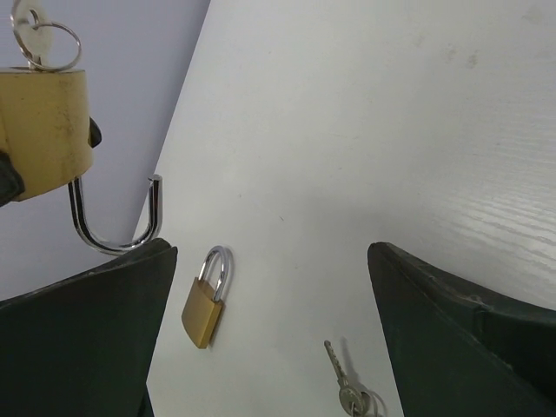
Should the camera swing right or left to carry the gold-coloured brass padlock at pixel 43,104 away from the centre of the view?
Right
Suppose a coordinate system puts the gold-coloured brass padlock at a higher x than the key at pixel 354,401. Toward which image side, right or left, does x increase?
Left
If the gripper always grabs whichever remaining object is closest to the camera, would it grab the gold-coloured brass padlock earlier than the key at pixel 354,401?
Yes
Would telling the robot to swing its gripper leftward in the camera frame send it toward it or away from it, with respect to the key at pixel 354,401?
Away from it
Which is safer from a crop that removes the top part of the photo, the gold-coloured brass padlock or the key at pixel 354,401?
The key
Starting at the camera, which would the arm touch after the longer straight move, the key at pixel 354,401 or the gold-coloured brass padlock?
The key
